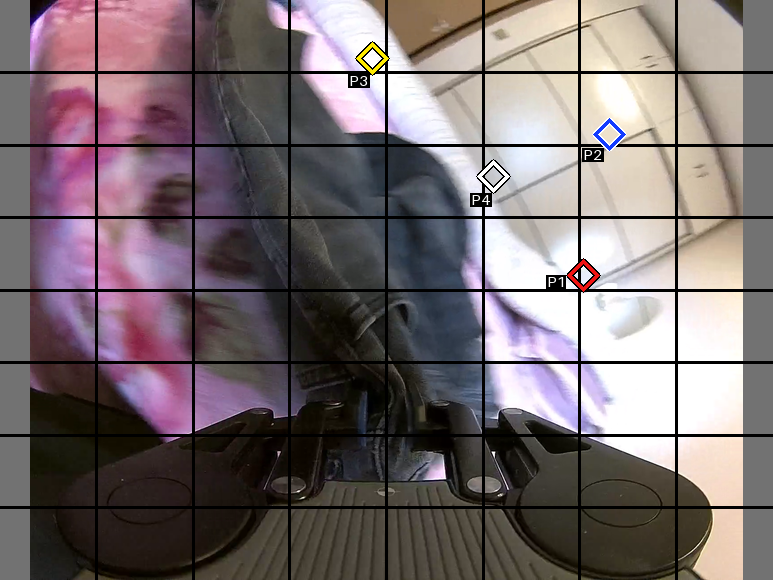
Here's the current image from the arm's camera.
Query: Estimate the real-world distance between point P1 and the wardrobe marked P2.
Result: About 1.02 m.
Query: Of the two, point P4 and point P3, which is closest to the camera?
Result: Point P3 is nearer the lens.
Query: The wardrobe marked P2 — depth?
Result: Roughly 1.61 m from the viewpoint.
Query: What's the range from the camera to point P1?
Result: Estimated at 2.03 m.
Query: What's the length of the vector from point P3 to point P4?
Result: That's roughly 1.51 m.
